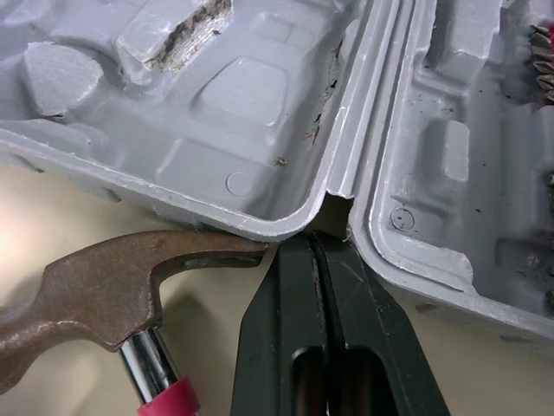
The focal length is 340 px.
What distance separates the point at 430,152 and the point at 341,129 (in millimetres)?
43

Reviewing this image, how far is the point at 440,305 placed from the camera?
78 mm

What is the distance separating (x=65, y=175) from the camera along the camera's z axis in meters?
0.085

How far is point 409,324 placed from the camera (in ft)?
0.203

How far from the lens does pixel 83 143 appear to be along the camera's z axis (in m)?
0.088

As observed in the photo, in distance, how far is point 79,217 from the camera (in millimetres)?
101

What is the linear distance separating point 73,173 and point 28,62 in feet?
0.162

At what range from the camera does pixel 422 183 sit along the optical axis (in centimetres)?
11.2

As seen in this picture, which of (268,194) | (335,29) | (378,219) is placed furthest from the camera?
(335,29)

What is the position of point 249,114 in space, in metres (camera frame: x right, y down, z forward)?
(-0.011, -0.033, 0.117)

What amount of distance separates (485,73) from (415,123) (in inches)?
1.83

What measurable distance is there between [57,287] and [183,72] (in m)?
0.083

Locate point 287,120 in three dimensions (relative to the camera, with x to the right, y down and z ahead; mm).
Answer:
(2, -31, 118)

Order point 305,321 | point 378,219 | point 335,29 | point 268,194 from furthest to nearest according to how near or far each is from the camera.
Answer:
point 335,29, point 268,194, point 378,219, point 305,321

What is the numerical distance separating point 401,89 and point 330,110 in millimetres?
22

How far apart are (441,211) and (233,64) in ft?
0.292

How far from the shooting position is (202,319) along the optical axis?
0.095m

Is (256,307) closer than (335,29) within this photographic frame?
Yes

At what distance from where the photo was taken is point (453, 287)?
0.077 metres

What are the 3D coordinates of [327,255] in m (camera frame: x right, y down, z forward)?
(0.010, 0.010, 0.075)

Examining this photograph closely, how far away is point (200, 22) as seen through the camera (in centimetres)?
12.2

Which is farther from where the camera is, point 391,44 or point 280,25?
point 280,25

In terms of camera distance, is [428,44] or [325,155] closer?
[325,155]
